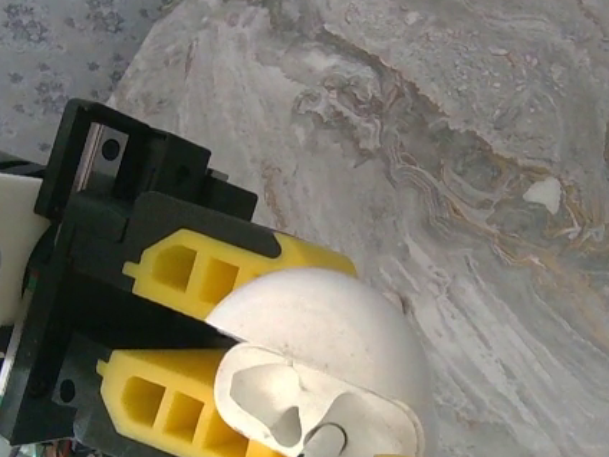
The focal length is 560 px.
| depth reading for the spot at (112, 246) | 14.2 centimetres |
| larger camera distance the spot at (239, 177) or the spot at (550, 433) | the spot at (239, 177) |
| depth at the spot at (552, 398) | 25.7 centimetres |
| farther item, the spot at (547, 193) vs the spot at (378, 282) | the spot at (378, 282) |
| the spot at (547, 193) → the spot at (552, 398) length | 10.8 centimetres |
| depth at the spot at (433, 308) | 31.4 centimetres |
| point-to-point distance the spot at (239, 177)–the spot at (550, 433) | 30.8 centimetres |
